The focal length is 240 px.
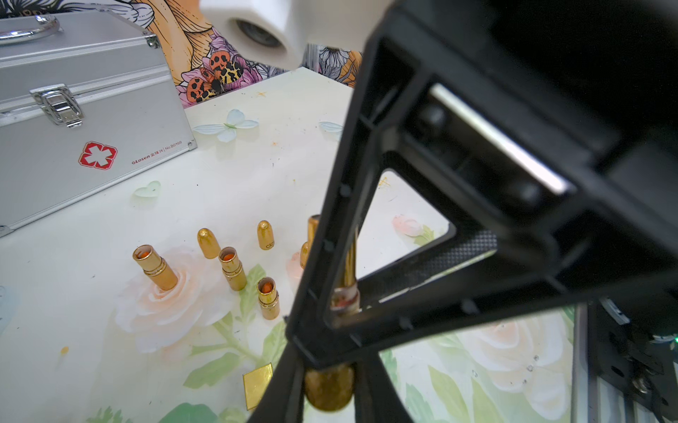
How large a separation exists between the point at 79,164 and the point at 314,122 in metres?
0.381

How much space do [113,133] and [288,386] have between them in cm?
40.8

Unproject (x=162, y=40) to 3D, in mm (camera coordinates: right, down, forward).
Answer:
(-326, -296, 458)

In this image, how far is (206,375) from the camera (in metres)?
0.221

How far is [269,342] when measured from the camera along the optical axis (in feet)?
0.795

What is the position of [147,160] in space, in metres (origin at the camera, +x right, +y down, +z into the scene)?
(-0.291, -0.064, 0.374)

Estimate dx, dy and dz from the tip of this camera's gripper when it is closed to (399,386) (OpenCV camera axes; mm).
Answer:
(65, 113, 132)

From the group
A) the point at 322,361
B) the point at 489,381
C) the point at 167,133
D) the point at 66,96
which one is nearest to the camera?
the point at 322,361

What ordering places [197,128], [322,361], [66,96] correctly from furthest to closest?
1. [197,128]
2. [66,96]
3. [322,361]

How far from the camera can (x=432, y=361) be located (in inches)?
9.62

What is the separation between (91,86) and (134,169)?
116mm

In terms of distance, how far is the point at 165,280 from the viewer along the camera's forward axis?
25.7 cm

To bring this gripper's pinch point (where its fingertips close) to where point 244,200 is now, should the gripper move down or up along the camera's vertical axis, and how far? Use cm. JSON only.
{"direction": "up", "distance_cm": 5.5}

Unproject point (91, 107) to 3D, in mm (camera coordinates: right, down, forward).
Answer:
(-296, -112, 293)

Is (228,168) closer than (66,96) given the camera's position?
No

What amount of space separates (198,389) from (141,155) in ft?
1.053

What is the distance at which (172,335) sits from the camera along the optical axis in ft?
0.787

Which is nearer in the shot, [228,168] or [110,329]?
[110,329]

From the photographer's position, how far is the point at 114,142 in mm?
330

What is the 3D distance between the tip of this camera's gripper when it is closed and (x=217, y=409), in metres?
0.189

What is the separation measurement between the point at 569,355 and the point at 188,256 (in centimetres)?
45.0

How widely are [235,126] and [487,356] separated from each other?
1.726 feet

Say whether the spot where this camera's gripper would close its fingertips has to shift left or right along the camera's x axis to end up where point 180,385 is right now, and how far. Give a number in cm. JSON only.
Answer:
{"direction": "left", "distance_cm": 13.6}

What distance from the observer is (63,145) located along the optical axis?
289 millimetres

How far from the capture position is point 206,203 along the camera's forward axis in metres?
0.352

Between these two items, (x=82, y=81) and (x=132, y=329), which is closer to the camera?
(x=132, y=329)

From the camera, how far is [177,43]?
480 millimetres
